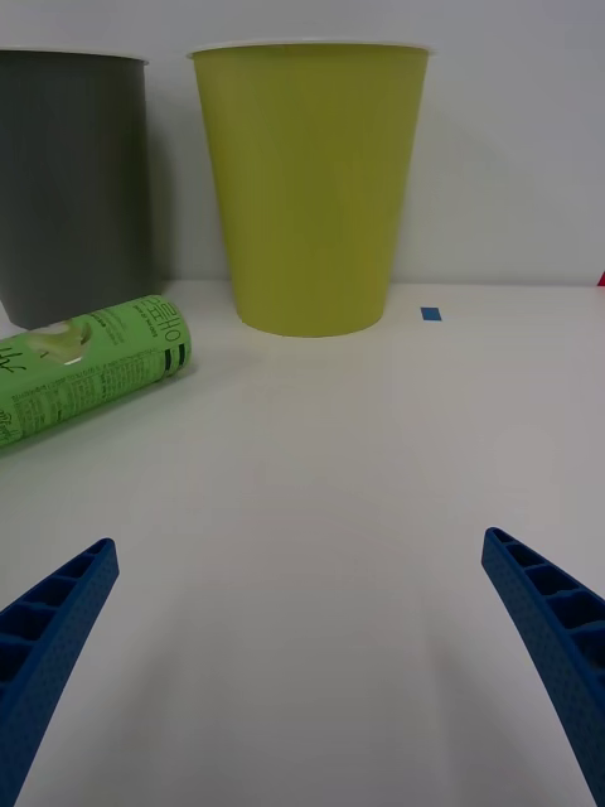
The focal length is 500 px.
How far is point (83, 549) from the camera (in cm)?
24.8
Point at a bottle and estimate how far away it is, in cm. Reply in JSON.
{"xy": [40, 380], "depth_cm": 30.9}
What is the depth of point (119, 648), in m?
0.203
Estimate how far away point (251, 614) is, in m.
0.216
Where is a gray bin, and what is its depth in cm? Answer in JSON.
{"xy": [74, 183], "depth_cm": 42.6}
